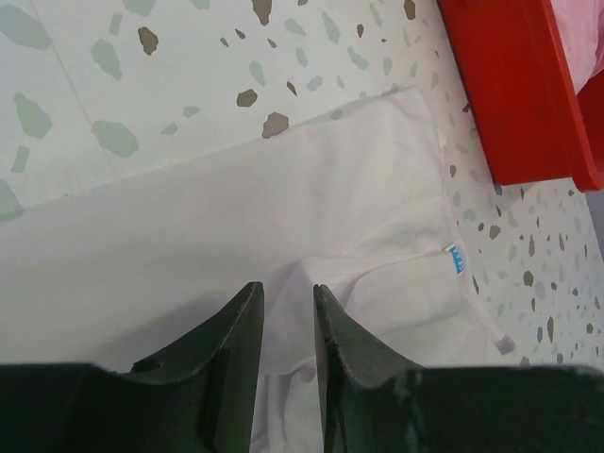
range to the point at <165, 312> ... 16.0 cm
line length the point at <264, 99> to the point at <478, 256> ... 22.3 cm
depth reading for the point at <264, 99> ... 20.1 cm
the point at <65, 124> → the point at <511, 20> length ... 29.7 cm
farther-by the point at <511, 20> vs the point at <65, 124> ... 12.2 cm
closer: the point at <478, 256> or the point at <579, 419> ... the point at <579, 419>
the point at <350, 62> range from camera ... 24.2 cm
